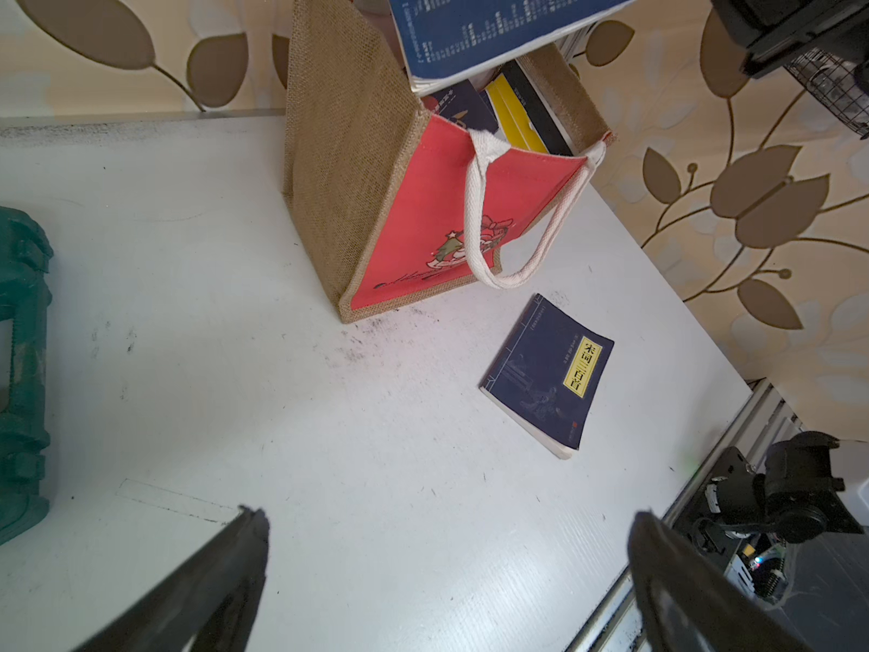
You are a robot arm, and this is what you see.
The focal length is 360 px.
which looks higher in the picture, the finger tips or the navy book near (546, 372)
the navy book near (546, 372)
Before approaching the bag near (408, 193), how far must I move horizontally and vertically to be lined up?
left 0.032 m, then up 0.045 m
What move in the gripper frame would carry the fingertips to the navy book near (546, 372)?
right 0.126 m, then down 0.177 m, then forward 0.333 m
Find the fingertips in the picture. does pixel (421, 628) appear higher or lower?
lower
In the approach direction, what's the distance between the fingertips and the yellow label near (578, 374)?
0.345 m
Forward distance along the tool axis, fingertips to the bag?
0.235 m
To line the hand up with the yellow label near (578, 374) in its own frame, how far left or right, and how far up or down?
right 0.174 m, then down 0.189 m
